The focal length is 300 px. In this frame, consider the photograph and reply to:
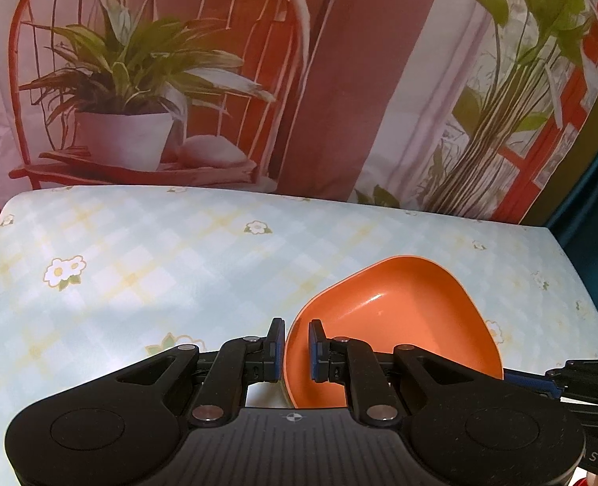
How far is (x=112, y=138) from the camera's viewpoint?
291mm

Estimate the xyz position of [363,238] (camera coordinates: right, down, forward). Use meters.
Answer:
(0.068, -0.005, 0.308)

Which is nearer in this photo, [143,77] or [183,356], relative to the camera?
[183,356]

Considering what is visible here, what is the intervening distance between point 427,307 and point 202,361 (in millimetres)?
176

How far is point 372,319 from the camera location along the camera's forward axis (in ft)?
0.646

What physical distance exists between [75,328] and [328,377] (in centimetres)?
18.9

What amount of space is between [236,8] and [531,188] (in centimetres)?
55.7

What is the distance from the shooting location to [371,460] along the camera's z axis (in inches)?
1.69

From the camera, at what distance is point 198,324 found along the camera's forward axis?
19.8cm

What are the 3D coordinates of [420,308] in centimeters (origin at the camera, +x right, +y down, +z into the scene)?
(9.2, 4.9, 20.5)

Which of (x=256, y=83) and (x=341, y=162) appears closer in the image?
(x=256, y=83)

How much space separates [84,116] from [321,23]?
0.945 ft

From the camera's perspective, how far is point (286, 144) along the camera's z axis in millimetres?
353

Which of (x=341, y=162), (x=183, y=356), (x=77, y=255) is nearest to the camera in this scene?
(x=183, y=356)

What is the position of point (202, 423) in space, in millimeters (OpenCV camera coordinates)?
(-22, 40, 54)

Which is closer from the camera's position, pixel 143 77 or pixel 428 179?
pixel 143 77

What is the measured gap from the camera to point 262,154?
361mm

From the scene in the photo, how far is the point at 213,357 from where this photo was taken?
3.47 inches

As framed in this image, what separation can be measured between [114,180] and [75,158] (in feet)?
0.227

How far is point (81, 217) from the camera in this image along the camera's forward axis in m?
0.234

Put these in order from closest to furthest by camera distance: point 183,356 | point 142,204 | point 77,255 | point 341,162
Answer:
point 183,356, point 77,255, point 142,204, point 341,162

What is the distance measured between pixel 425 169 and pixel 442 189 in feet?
0.193

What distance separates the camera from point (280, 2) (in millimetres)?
211
